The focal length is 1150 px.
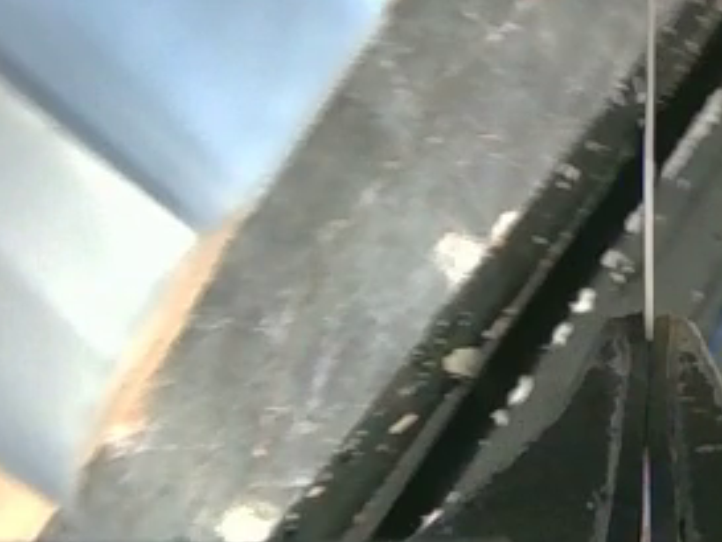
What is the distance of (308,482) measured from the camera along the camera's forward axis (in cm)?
26.3

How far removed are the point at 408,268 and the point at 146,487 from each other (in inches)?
2.95

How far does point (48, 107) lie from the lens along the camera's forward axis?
20.9cm

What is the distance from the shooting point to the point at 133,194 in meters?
0.220

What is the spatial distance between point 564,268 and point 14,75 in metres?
0.169

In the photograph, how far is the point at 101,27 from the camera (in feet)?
0.695

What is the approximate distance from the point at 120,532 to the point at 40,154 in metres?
0.074

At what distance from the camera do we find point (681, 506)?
3.23 inches

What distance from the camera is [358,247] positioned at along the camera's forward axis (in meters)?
0.265

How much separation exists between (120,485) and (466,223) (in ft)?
0.328

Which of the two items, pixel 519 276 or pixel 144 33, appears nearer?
pixel 144 33

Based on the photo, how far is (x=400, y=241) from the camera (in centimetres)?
27.3

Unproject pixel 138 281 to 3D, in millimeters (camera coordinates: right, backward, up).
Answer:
(-38, -225, -1)

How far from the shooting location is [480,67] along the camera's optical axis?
28.4 cm

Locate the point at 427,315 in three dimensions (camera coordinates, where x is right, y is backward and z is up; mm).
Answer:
(17, -281, -11)

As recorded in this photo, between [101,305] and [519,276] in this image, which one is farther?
[519,276]

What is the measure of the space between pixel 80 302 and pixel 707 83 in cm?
22.0

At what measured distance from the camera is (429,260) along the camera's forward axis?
0.279 m

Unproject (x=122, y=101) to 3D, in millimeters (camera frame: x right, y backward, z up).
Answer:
(-40, -216, 30)
